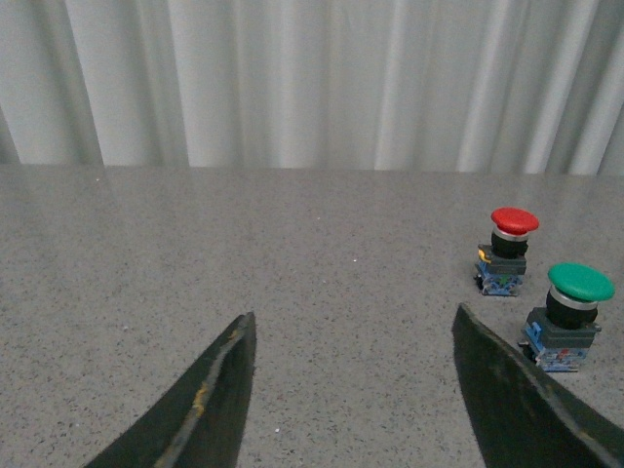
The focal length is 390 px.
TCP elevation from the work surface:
156 millimetres
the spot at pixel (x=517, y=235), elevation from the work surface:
66 millimetres
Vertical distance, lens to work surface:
224 millimetres
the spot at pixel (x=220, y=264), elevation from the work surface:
0 millimetres
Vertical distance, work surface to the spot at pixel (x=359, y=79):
145 millimetres
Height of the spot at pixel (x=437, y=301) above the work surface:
0 millimetres
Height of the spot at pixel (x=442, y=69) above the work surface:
162 millimetres
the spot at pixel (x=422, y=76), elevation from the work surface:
150 millimetres
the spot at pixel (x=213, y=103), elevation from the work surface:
104 millimetres
